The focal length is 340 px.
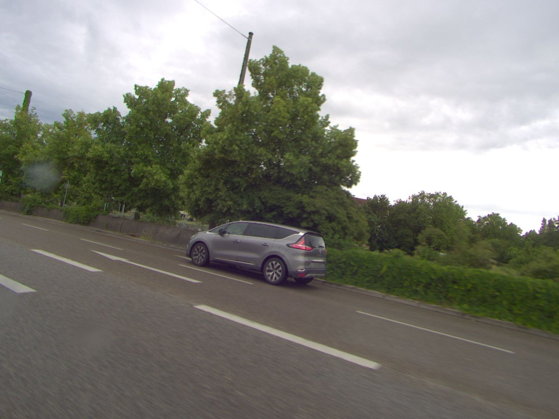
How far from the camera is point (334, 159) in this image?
14.2 meters

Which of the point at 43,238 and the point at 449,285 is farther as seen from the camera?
the point at 43,238

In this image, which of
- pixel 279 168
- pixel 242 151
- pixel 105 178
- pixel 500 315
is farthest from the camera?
pixel 105 178

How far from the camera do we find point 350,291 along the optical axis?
10763 millimetres

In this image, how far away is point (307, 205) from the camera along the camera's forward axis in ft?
44.6

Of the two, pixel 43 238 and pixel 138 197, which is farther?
pixel 138 197

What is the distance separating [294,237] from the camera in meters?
9.48

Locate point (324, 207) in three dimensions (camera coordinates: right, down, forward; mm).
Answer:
(1726, -87, 13174)

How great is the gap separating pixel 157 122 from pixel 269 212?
417 inches

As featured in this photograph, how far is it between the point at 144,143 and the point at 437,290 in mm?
20238

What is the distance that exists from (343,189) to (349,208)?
146 cm

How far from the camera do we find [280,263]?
31.4ft

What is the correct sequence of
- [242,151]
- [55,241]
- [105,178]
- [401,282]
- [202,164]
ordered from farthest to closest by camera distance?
[105,178] > [202,164] > [242,151] > [55,241] > [401,282]

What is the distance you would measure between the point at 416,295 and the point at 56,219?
2455 centimetres

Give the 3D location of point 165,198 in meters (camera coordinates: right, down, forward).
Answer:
(-6.71, -0.63, 20.64)

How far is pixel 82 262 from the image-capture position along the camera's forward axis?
8.36 meters

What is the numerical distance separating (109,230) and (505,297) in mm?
19418

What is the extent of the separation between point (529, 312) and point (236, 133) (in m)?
11.6

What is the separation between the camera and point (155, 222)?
19813 mm

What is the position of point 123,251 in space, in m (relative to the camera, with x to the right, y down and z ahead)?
(-5.36, 1.40, 12.02)

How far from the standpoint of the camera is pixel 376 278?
1088 centimetres

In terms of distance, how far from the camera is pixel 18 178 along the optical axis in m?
32.2

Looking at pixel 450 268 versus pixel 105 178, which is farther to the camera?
pixel 105 178
